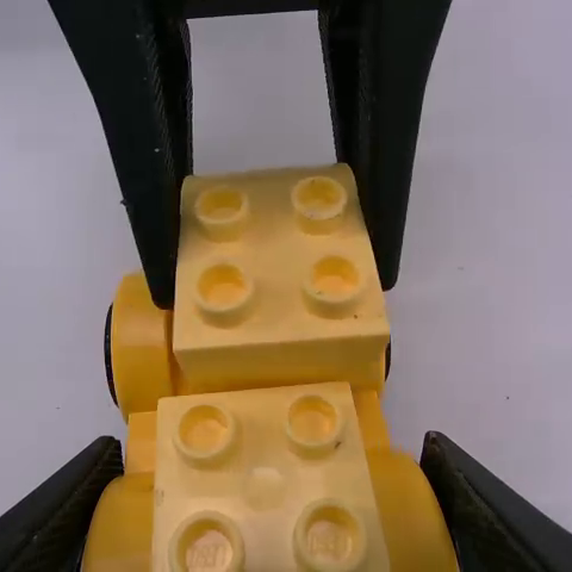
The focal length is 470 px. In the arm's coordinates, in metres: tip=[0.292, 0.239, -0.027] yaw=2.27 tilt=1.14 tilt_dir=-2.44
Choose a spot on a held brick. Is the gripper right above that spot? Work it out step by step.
Held brick: pixel (280, 274)
Where the gripper would land: (270, 462)
Error right in the picture ≈ 0.003 m
Error up in the picture ≈ 0.020 m
Picture right, in the arm's axes = (cos(yaw), sin(yaw)) = (cos(2.27), sin(2.27)) = (-0.644, 0.765)
Picture up, in the arm's axes = (-sin(yaw), cos(yaw)) = (-0.765, -0.644)
Move = error right · picture right + error up · picture up = 0.003 · (-0.644, 0.765) + 0.020 · (-0.765, -0.644) = (-0.017, -0.011) m
Target = tip + move = (0.292, 0.239) + (-0.017, -0.011) = (0.275, 0.228) m
Distance to move = √((-0.017)² + (-0.011)²) = 0.02025 m
Lined up (within 0.02 m)? 0.02025 ≥ 0.02, so no
